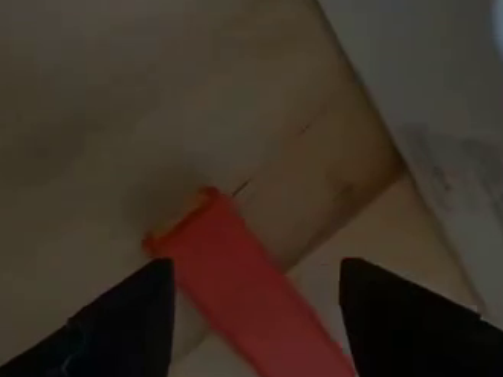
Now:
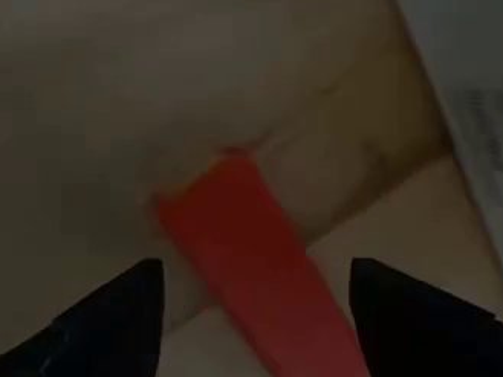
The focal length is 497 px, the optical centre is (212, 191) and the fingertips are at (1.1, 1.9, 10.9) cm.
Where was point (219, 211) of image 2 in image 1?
[208, 251]
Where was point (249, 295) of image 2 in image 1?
[242, 321]
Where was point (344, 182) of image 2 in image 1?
[315, 212]
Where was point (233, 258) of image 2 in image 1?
[225, 292]
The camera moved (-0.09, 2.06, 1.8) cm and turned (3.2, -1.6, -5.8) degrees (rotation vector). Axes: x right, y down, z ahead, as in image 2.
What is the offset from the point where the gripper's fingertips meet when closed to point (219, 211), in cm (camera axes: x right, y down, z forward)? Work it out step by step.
Same point in image 1: (208, 251)
Lens distortion: small
With the camera's turn undone = (208, 251) rotated by (-3.2, 1.6, 5.8) degrees = (214, 279)
Disparity in y = 279 − 211 = 68 px
Pixels from centre = 279 − 191 = 88 px
Depth = (focal length × move down − pixels from centre × move ahead) ÷ disparity = (497 × 2.06 − 88 × 1.8) ÷ 68 = (1023.82 − 158.4) ÷ 68 = 865.42 ÷ 68 = 12.7 cm
Right of the camera = (x − centre x) × depth ÷ focal length = (219 − 212) × 12.7 ÷ 497 = 0.2 cm
Down from the camera = (y − centre y) × depth ÷ focal length = (211 − 191) × 12.7 ÷ 497 = 0.5 cm
Offset = (right, down, depth) − fingertips = (0.2, 0.5, 12.7) − (1.1, 1.9, 10.9) = (-0.9, -1.4, 1.8) cm
Is that point where the fingertips would close? no
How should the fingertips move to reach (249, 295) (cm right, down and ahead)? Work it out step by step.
Same point in image 1: (242, 321)
Lens distortion: small
With the camera's turn undone = (242, 321) rotated by (-3.2, 1.6, 5.8) degrees = (242, 354)
Disparity in y = 354 − 295 = 59 px
Pixels from centre = 354 − 191 = 163 px
Depth = (focal length × move down − pixels from centre × move ahead) ÷ disparity = (497 × 2.06 − 163 × 1.8) ÷ 59 = (1023.82 − 293.4) ÷ 59 = 730.42 ÷ 59 = 12.4 cm
Right of the camera = (x − centre x) × depth ÷ focal length = (249 − 212) × 12.4 ÷ 497 = 0.9 cm
Down from the camera = (y − centre y) × depth ÷ focal length = (295 − 191) × 12.4 ÷ 497 = 2.6 cm
Offset = (right, down, depth) − fingertips = (0.9, 2.6, 12.4) − (1.1, 1.9, 10.9) = (-0.2, 0.7, 1.5) cm
Is that point where the fingertips would close? maybe
